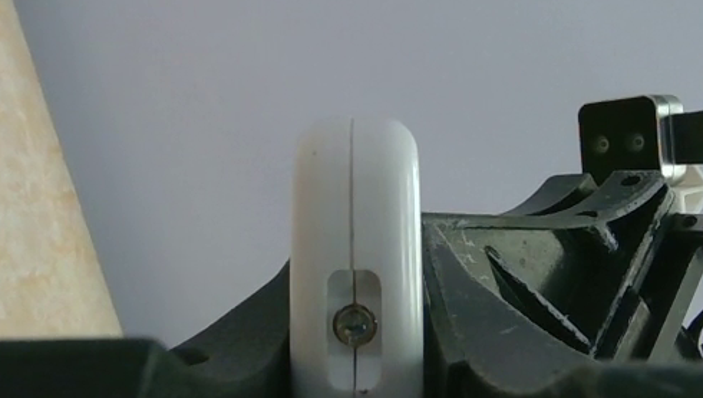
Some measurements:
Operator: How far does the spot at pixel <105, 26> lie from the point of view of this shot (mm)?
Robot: Maybe 744 millimeters.
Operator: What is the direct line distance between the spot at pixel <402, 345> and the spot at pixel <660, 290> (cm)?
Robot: 18.3 centimeters or so.
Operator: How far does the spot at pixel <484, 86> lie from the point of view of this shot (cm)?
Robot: The depth is 76.8 centimeters.
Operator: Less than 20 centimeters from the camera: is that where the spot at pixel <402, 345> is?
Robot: yes
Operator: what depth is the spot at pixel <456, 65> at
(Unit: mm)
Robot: Roughly 764 millimeters from the viewpoint.
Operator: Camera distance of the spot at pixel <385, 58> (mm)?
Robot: The depth is 760 millimeters.
